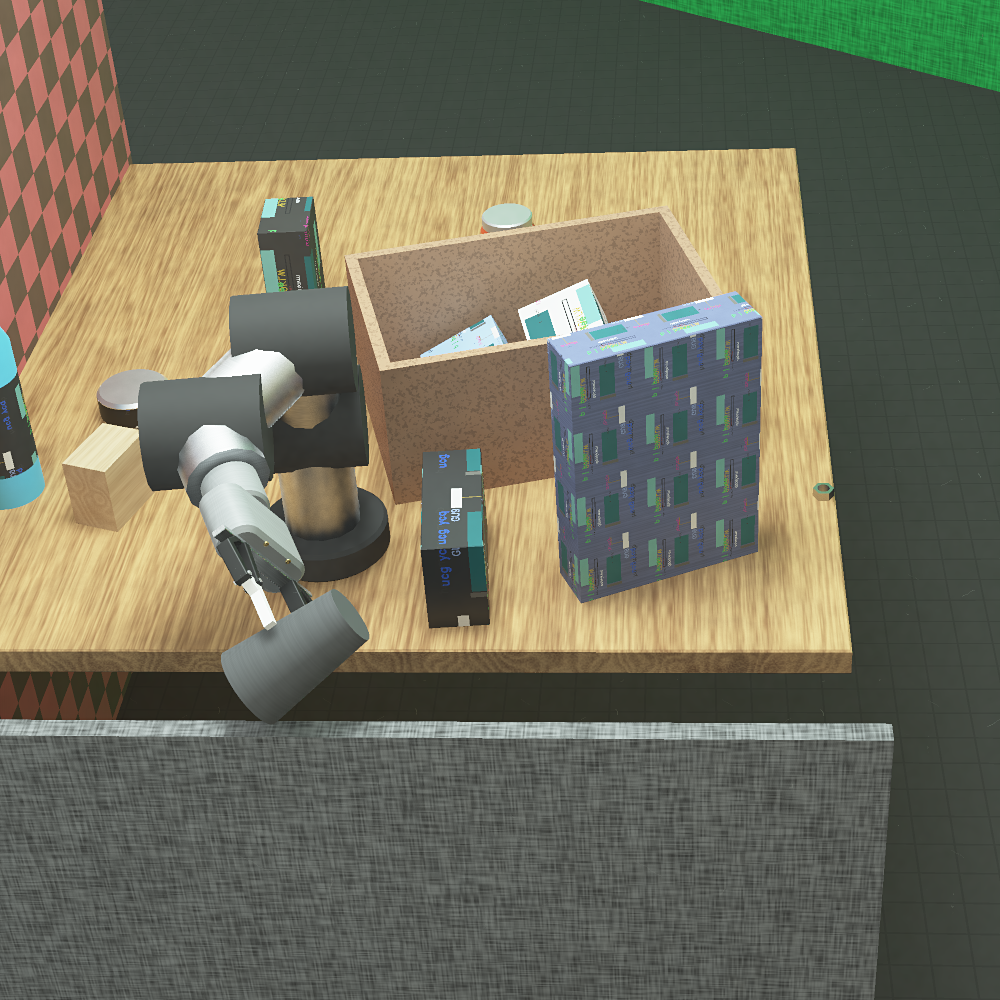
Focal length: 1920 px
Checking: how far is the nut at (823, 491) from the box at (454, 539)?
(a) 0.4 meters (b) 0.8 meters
a
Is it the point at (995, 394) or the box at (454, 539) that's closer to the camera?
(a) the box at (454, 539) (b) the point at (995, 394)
a
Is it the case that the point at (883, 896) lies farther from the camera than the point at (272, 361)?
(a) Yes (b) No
a
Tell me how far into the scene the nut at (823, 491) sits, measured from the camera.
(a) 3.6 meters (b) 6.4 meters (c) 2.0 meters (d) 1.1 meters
c
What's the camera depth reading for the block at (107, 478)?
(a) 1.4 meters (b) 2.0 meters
b
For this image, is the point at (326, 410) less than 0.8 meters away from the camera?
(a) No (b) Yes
a
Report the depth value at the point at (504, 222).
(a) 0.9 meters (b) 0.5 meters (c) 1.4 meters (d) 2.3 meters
d
